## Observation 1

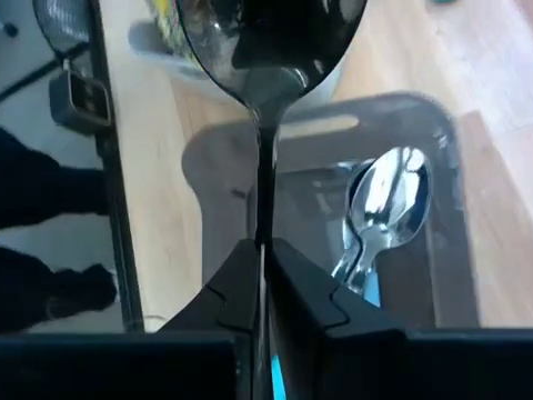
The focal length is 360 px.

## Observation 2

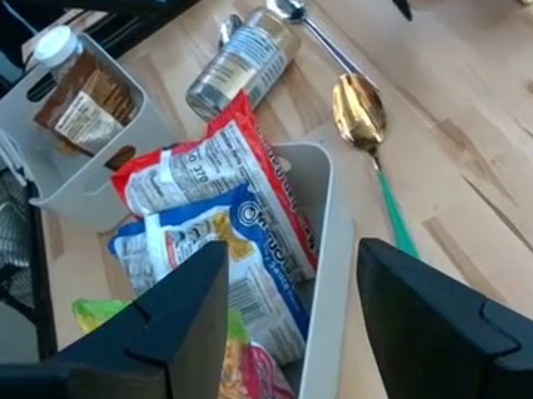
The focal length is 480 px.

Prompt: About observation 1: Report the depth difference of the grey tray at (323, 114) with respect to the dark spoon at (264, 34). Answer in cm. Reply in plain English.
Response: About 18.2 cm further away.

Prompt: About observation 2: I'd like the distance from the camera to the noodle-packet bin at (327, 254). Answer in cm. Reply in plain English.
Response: It's about 28.9 cm away.

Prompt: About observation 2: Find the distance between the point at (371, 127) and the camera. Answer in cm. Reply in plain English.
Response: The depth is 38.5 cm.

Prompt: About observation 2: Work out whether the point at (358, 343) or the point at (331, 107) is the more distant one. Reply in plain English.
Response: Looks like the point at (331, 107).

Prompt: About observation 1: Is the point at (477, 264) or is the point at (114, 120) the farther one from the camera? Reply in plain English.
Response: The point at (114, 120) is more distant.

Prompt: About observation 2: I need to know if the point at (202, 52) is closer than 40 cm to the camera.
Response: no

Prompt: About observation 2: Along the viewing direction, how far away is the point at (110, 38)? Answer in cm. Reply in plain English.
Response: Estimated at 60.6 cm.

